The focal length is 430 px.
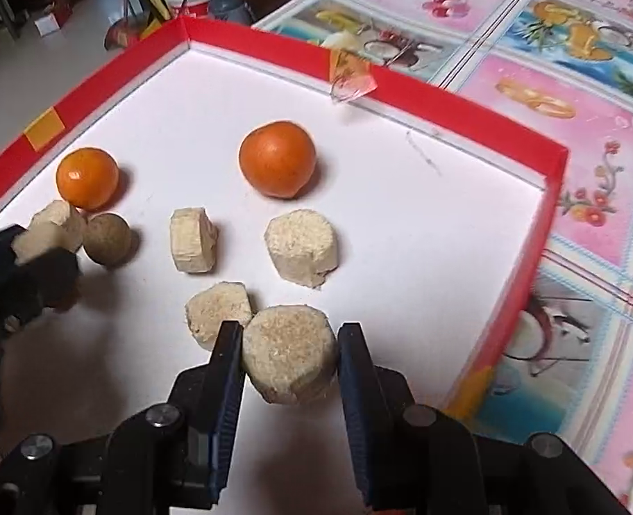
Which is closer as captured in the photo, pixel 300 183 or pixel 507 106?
pixel 300 183

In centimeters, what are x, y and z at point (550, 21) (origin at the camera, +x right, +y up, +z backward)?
(19.4, 18.5, -27.0)

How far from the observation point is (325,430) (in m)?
0.135

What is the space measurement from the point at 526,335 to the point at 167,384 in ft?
0.444

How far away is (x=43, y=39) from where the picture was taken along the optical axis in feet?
7.298

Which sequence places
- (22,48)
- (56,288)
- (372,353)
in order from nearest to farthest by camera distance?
(56,288), (372,353), (22,48)

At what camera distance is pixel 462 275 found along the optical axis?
0.531 feet

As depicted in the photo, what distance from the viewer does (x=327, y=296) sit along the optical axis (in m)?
0.161

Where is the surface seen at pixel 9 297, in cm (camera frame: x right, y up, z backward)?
(-9.0, -1.4, -10.2)

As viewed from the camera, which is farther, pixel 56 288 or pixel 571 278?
pixel 571 278

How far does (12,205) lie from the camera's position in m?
0.203

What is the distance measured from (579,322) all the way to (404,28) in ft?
0.770

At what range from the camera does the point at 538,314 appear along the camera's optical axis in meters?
0.152

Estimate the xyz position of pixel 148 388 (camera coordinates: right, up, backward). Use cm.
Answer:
(-6.1, -4.9, -14.5)

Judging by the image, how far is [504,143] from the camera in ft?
0.588

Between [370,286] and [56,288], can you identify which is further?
[370,286]

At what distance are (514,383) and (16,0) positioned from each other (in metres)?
4.340

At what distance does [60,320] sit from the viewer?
16.2 cm

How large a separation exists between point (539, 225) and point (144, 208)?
176 millimetres

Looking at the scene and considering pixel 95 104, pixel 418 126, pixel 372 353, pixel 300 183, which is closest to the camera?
pixel 372 353

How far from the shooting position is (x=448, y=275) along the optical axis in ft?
0.532

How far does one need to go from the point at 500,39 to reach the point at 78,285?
30.5cm

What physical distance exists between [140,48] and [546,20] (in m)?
0.310
